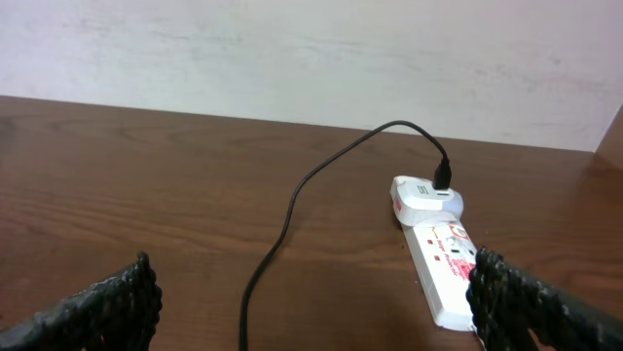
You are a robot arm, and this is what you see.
(1) If only the right half of the picture were kept, would the black plug at (442, 172) be cropped out?
Solution: no
(2) Suppose a robot drags the white adapter at (426, 208) a little to the left. Relative to the image, is that toward the centre or away from the centre?
Solution: toward the centre
